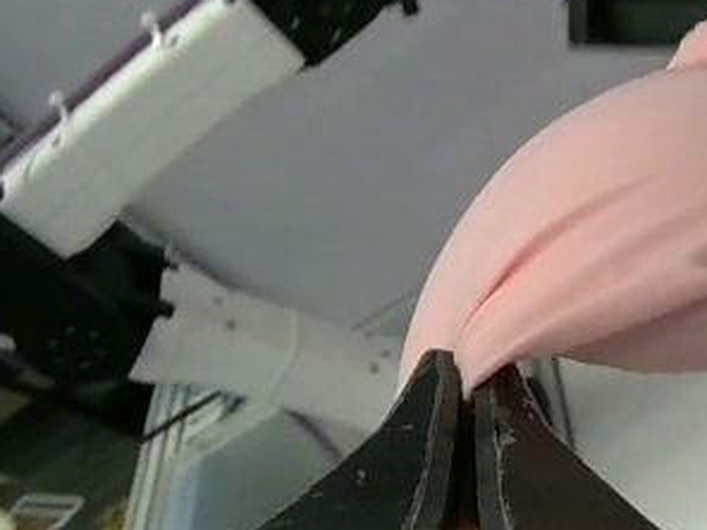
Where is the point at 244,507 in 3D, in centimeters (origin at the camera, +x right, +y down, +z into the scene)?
(-10.9, 25.0, 100.1)

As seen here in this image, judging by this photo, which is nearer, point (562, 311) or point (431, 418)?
point (431, 418)

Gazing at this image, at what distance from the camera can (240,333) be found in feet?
1.969

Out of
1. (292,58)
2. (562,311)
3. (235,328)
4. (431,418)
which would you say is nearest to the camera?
(431,418)

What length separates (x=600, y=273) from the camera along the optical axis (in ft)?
0.424

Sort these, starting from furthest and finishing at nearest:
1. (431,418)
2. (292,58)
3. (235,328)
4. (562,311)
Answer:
(235,328) > (292,58) > (562,311) > (431,418)

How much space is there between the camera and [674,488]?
2.095 ft

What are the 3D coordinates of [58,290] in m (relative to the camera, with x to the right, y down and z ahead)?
(-0.160, 0.013, 0.544)

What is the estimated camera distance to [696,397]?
2.195ft

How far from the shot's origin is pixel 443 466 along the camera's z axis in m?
0.096

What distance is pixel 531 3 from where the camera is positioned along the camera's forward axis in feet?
2.616

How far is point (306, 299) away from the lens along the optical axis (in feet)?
3.405

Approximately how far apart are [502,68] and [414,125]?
0.101 m

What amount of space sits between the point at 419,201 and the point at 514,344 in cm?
82.0

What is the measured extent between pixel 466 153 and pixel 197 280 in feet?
1.243

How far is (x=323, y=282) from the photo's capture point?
1.022 m

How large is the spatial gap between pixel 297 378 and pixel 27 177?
20.6 centimetres

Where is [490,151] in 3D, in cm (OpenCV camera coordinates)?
(13.5, -11.1, 90.3)

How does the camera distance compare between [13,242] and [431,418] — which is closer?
[431,418]

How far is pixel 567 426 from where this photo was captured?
0.747 m

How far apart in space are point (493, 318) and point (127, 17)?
2.449ft

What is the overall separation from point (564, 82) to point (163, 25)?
454 mm

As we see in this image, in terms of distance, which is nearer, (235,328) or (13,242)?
(13,242)
